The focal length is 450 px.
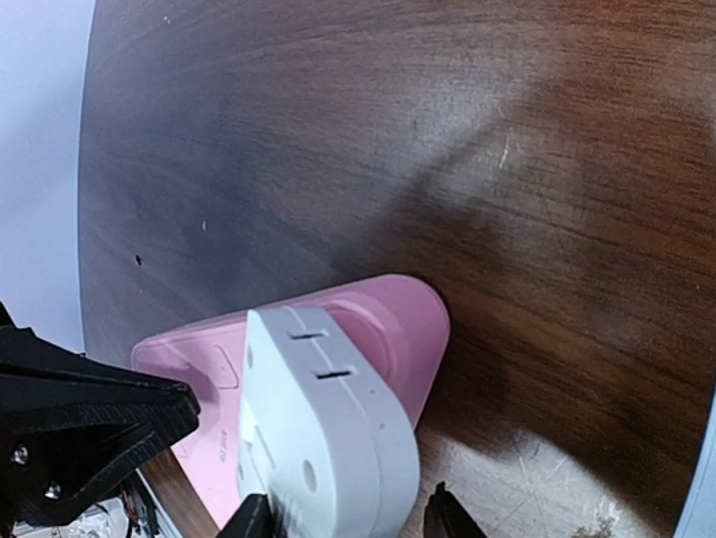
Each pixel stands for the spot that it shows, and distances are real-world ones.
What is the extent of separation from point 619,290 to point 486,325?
3.7 cm

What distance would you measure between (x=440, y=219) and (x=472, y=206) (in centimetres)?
1.1

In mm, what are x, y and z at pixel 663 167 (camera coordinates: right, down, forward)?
(65, -21, 79)

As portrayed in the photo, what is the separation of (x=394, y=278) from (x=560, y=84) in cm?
6.9

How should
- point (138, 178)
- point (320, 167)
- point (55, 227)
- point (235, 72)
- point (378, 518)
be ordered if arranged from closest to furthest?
1. point (378, 518)
2. point (320, 167)
3. point (235, 72)
4. point (138, 178)
5. point (55, 227)

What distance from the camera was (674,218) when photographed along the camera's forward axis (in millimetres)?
79

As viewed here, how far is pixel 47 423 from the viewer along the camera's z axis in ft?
0.359

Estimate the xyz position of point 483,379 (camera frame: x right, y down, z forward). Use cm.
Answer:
(3.4, 3.0, 11.7)

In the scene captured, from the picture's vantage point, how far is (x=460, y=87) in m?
0.112

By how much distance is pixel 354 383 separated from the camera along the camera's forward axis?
0.079m

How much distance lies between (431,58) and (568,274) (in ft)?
0.228

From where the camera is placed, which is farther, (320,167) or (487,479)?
(320,167)

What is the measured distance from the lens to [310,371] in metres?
0.080

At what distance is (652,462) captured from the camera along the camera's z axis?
0.084 m

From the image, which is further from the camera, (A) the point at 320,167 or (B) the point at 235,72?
(B) the point at 235,72

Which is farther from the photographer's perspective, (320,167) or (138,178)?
(138,178)

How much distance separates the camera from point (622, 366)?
90 millimetres

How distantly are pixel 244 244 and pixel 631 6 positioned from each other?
16.9 cm

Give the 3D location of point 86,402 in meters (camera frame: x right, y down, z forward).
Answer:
(-0.082, 0.040, 0.116)

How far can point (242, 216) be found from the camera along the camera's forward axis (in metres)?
0.194

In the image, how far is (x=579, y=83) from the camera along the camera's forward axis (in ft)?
0.295

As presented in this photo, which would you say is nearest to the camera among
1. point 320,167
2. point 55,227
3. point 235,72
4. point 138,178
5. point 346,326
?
point 346,326

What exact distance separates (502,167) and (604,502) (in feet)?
0.292
